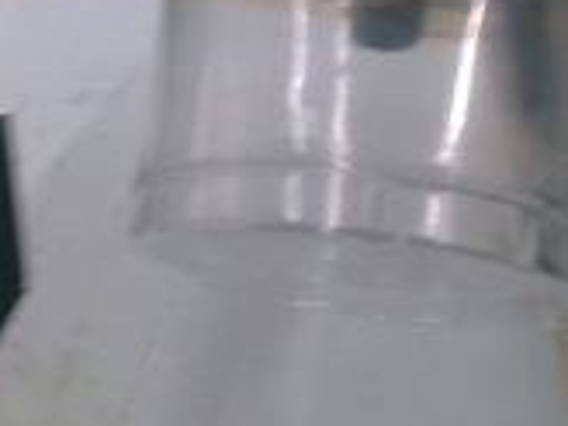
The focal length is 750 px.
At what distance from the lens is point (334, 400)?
0.810 ft

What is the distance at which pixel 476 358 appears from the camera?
27.4cm

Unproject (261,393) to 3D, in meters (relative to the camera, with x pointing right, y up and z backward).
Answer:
(-0.007, -0.057, -0.244)

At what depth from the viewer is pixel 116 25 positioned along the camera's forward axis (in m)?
0.441

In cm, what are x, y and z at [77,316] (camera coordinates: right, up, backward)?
(-7.0, -3.5, -25.5)

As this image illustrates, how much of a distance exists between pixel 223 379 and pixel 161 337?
26mm

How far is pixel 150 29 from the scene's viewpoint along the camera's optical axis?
445mm

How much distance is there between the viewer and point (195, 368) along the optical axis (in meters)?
0.247

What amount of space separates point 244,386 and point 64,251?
0.087m

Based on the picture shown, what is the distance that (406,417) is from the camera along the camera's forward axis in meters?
0.247

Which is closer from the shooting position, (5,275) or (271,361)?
(5,275)

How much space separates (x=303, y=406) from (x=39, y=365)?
0.273ft

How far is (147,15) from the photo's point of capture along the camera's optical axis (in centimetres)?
46.1

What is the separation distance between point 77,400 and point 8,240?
0.451 feet

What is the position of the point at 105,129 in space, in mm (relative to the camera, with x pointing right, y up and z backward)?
(-84, 39, -349)

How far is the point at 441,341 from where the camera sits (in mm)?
278

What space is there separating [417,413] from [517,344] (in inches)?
2.27

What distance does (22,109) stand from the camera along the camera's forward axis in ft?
1.152

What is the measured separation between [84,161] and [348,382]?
152 mm
